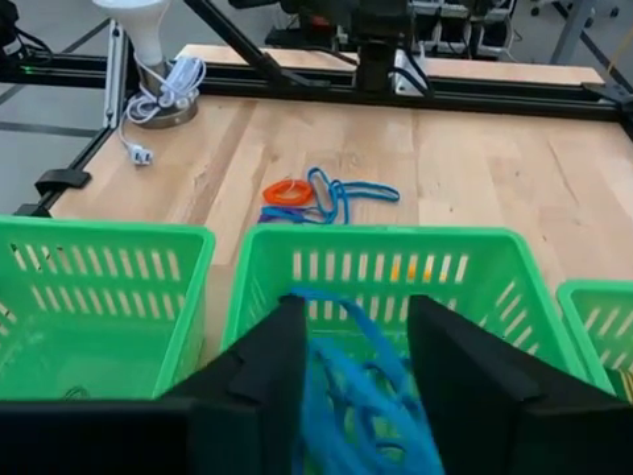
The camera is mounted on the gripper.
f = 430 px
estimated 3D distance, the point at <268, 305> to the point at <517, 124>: 0.56 meters
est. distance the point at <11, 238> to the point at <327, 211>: 0.33 meters
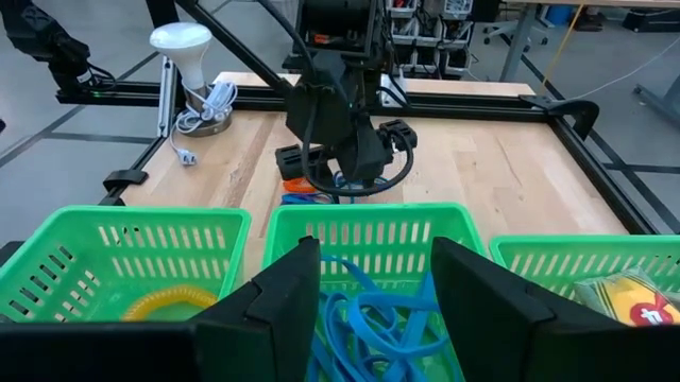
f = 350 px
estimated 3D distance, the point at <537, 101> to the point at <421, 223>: 0.63 meters
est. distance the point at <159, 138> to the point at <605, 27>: 5.02 meters
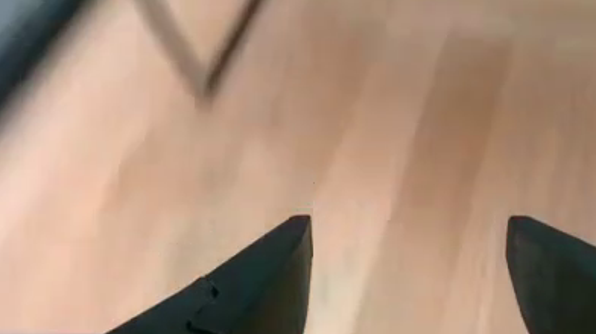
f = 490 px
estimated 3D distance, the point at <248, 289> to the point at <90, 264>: 0.30 meters
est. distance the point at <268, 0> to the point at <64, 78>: 0.17 meters
